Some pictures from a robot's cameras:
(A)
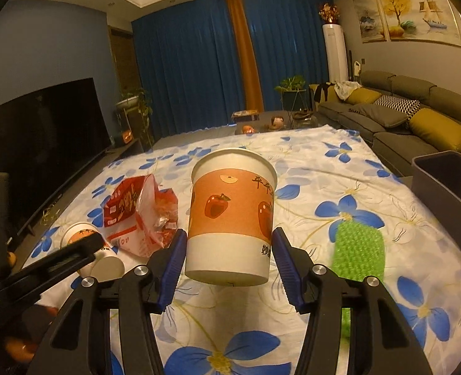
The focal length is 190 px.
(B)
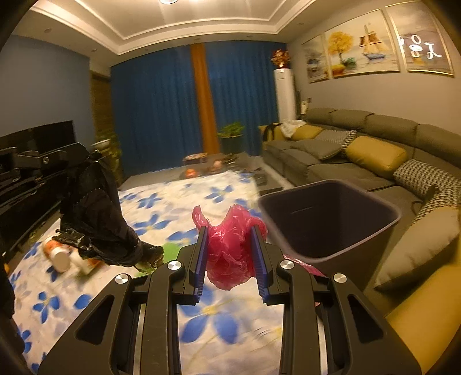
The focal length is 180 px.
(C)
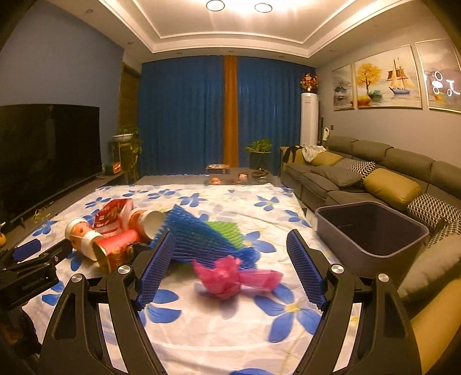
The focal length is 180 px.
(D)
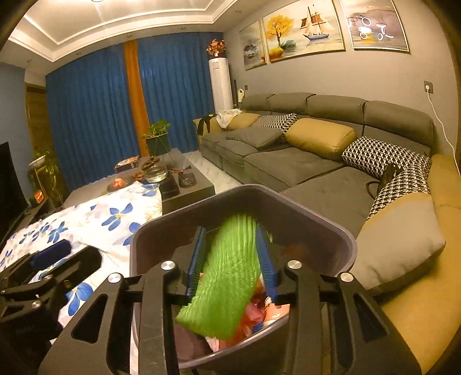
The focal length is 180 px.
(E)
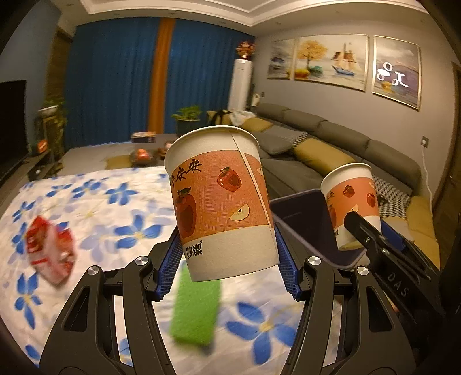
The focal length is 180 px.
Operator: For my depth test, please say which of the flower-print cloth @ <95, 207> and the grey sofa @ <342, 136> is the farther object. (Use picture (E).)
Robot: The grey sofa.
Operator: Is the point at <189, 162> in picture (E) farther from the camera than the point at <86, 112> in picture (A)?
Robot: No.
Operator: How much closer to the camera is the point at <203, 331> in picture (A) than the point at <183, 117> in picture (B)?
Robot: 2891 millimetres.
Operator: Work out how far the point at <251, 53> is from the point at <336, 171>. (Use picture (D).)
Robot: 2386 millimetres.
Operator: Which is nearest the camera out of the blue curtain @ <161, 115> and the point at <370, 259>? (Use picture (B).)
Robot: The point at <370, 259>.
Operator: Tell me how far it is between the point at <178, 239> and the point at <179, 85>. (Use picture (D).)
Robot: 3199 millimetres.
